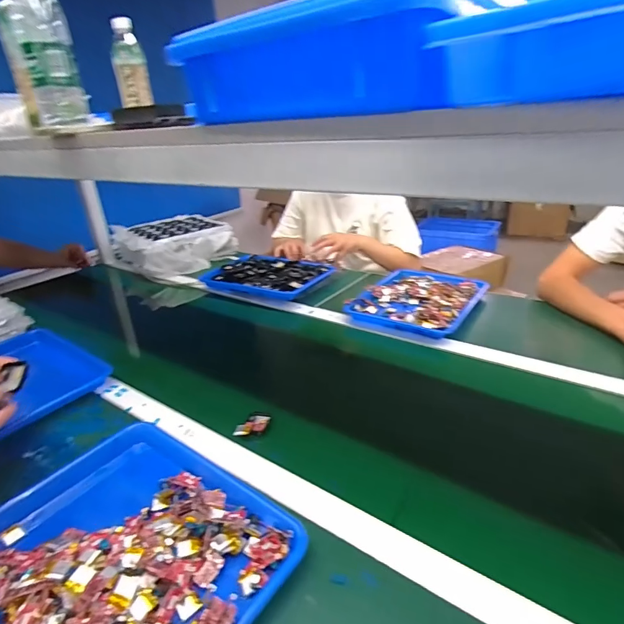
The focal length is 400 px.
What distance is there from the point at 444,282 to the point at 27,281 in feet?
5.128

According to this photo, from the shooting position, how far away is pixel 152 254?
1.152 meters

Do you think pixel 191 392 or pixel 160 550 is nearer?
pixel 160 550

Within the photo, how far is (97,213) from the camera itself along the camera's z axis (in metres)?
1.263

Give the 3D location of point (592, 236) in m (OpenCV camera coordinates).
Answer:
(0.610, -0.164, 0.868)

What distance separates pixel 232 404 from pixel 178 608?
0.566 m

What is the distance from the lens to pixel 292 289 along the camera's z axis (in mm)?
969

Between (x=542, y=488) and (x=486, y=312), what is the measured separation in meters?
0.457

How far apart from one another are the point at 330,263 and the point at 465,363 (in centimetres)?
48.1

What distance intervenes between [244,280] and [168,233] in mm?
371

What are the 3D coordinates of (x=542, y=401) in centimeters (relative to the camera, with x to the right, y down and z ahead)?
(62.4, 24.3, 108.2)

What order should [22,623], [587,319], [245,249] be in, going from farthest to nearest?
[245,249] > [587,319] > [22,623]

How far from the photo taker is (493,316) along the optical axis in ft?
2.817

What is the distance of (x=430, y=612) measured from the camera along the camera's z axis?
36.9 cm

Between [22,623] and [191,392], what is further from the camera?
[191,392]

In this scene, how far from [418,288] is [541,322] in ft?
0.905

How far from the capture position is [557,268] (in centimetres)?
89.4

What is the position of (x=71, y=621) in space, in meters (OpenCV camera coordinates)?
(-0.208, 0.267, 0.344)

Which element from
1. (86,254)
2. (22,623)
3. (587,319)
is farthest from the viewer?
(86,254)

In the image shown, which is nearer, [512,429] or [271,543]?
[271,543]

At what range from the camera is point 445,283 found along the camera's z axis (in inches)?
38.42

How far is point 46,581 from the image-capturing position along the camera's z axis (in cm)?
36.9

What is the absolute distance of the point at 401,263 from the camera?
1180 millimetres
